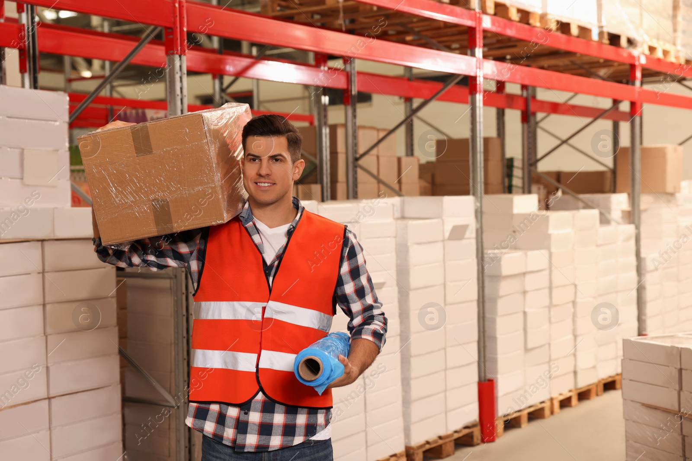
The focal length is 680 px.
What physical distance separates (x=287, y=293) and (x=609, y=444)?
472 centimetres

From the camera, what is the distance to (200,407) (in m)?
2.43

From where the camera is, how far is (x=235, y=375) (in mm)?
2400

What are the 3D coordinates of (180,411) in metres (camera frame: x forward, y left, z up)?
(4.43, 1.08, -1.19)

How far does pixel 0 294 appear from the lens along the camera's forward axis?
11.7 feet

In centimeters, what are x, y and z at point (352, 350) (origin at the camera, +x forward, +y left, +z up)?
(240, -2, -43)

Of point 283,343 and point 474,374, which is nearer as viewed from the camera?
point 283,343

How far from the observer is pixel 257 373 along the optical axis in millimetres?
2393

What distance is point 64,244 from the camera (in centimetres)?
389

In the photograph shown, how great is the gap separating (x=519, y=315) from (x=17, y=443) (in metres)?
4.50

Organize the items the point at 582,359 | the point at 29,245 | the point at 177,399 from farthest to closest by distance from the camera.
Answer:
the point at 582,359
the point at 177,399
the point at 29,245

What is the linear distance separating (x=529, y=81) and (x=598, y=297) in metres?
2.55

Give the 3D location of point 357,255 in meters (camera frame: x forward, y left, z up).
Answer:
(2.61, -0.04, -0.10)

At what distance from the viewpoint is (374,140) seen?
7371mm

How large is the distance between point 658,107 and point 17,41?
12829mm

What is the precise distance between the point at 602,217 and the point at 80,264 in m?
6.89

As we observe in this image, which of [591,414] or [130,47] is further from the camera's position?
[591,414]

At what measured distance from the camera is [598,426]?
659cm

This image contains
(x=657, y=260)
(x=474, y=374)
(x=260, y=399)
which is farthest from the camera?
(x=657, y=260)

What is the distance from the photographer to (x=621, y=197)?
28.2ft

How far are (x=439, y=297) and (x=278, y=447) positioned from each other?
350 cm

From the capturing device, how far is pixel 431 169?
913 cm
